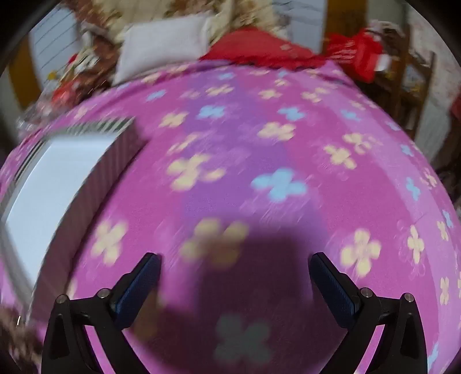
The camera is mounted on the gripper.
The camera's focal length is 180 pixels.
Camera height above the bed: 11.9 centimetres.
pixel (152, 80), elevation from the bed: 2.0 centimetres.
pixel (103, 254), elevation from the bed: 0.0 centimetres.
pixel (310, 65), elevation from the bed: 2.5 centimetres.
